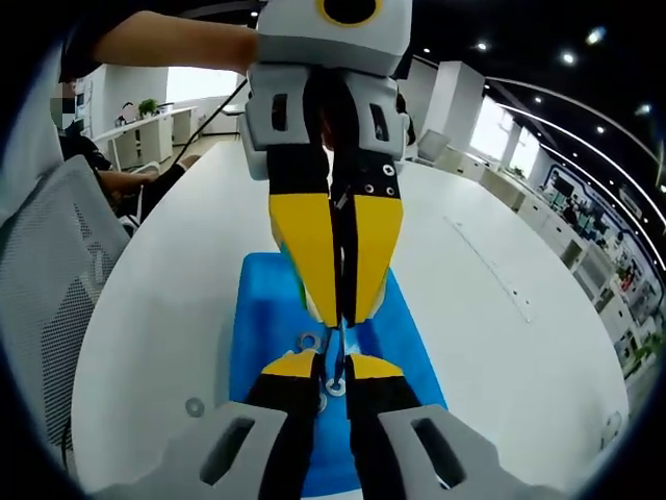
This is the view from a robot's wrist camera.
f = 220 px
Say which is more distant from the camera: pixel [452, 285] or pixel [308, 76].
pixel [452, 285]

Tell me the distance between the camera and pixel [498, 193]. Answer in centimeters.
roughly 234.7 cm

distance from camera to pixel [182, 300] (centimeters)?
roughly 17.3 cm

Check if pixel [260, 184] is closer to camera than pixel [253, 309]. Yes or no?
no

how far is pixel [260, 184] from pixel [308, 76] in real life
Answer in centimeters.
roughly 32.6 cm

